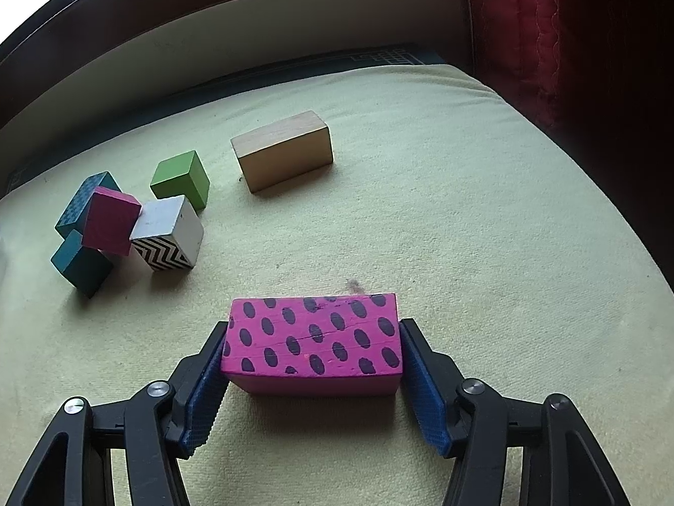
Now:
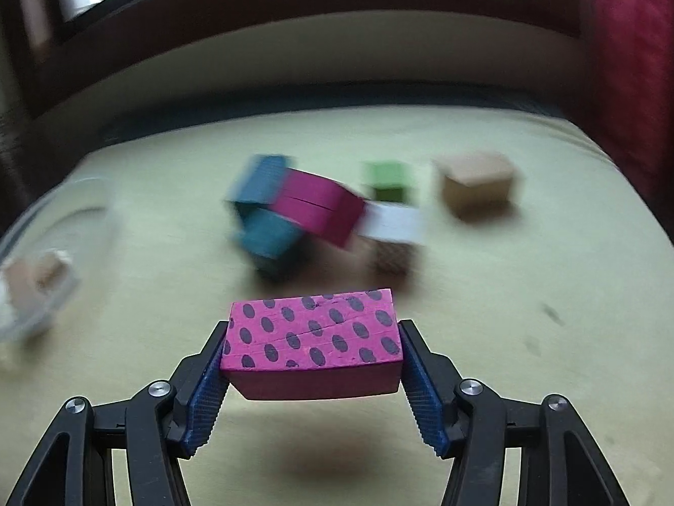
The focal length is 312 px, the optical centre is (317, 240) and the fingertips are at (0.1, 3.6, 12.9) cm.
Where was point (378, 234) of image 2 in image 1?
[139, 233]
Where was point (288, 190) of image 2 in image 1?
[88, 207]
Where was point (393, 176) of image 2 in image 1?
[180, 168]
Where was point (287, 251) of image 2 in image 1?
[79, 266]
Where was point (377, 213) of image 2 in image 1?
[146, 212]
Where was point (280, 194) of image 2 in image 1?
[82, 212]
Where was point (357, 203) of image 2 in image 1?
[135, 206]
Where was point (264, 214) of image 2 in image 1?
[72, 233]
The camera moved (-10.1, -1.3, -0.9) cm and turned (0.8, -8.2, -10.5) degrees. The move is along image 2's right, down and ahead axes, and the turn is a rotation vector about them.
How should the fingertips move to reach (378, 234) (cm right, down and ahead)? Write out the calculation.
Match in image 1: (139, 233)
Lens distortion: too large to triangulate
Depth by eye ≈ 16.4 cm
Right of the camera = (x − centre x) × depth / focal length = (378 − 317) × 16.4 / 312 = 3.2 cm
Down from the camera = (y − centre y) × depth / focal length = (234 − 240) × 16.4 / 312 = -0.3 cm
From the fingertips = (right, down, depth) − fingertips = (3.2, -0.3, 16.4) − (0.1, 3.6, 12.9) = (3.1, -3.9, 3.5) cm
If I closed now, would that point be between the fingertips? no
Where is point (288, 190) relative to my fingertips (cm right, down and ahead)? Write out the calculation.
Match in image 1: (88, 207)
Lens distortion: too large to triangulate
Depth by eye ≈ 19.5 cm
Right of the camera = (x − centre x) × depth / focal length = (288 − 317) × 19.5 / 312 = -1.8 cm
Down from the camera = (y − centre y) × depth / focal length = (190 − 240) × 19.5 / 312 = -3.1 cm
From the fingertips = (right, down, depth) − fingertips = (-1.8, -3.1, 19.5) − (0.1, 3.6, 12.9) = (-1.9, -6.7, 6.6) cm
If I closed now, would that point be between the fingertips? no
